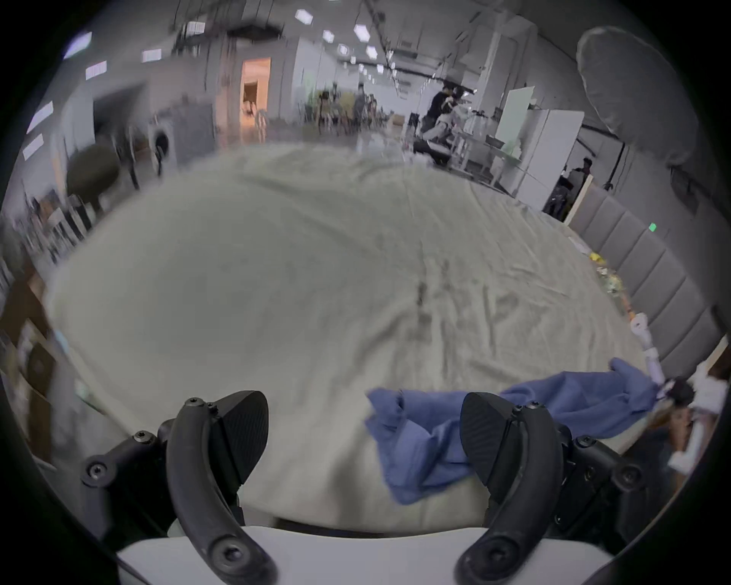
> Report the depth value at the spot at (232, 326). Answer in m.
0.210
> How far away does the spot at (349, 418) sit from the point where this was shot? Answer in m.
0.172
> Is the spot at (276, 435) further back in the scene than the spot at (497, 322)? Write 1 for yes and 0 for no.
0
